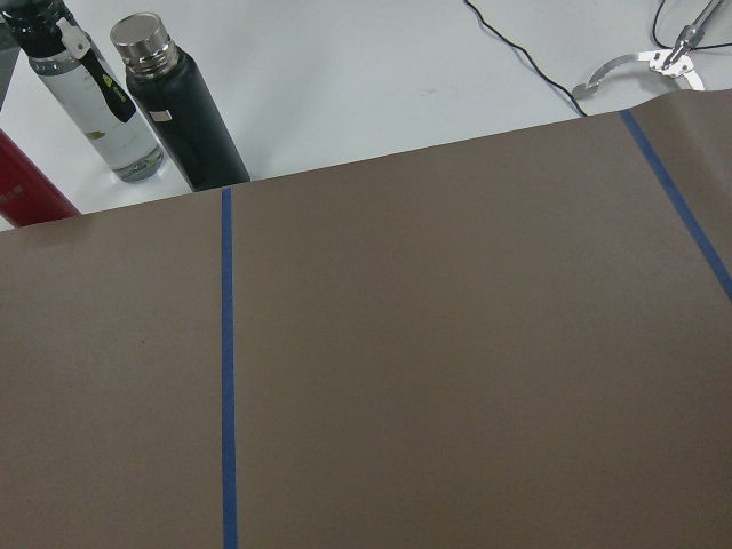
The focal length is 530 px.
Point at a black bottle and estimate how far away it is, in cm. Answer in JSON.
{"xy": [166, 85], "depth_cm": 50.7}
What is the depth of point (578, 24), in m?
0.75
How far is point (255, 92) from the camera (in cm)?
75.9
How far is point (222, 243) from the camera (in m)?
0.49
